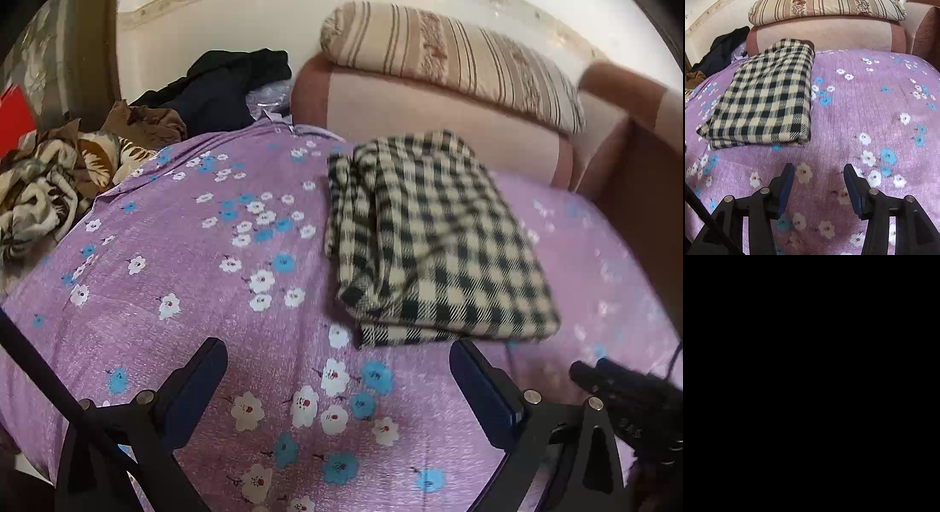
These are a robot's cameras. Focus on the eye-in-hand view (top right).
Check which of point column 829, row 209 and the pink headboard near column 824, row 35 is farther from the camera.
The pink headboard near column 824, row 35.
Guess how far point column 728, row 91 is from the lens. In millimetres, please.
226 mm.
Which object has the greater depth, point column 802, row 213 or point column 820, row 68?
Point column 820, row 68.
